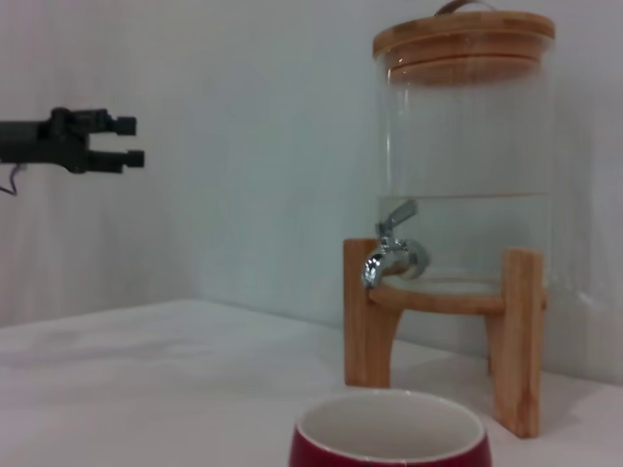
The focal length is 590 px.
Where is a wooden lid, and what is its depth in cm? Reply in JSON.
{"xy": [465, 38], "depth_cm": 45.8}
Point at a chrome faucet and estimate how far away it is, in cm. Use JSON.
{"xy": [389, 251], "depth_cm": 47.8}
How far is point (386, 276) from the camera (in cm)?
50.9
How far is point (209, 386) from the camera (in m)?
0.59
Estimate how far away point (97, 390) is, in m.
0.58
